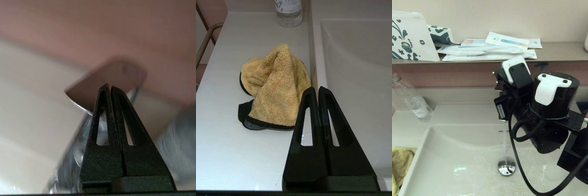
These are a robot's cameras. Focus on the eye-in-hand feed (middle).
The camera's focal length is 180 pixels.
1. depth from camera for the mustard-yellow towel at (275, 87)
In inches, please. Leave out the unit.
10.6
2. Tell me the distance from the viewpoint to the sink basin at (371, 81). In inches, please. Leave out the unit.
16.6
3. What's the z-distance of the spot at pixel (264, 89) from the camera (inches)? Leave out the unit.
11.1
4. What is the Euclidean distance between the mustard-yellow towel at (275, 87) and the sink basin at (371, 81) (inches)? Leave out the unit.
10.4
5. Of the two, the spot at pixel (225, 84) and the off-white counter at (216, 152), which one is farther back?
spot at pixel (225, 84)
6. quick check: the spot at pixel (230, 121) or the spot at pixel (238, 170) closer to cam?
spot at pixel (238, 170)
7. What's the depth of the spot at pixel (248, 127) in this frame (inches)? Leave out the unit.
11.6
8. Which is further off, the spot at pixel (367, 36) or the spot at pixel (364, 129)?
spot at pixel (367, 36)
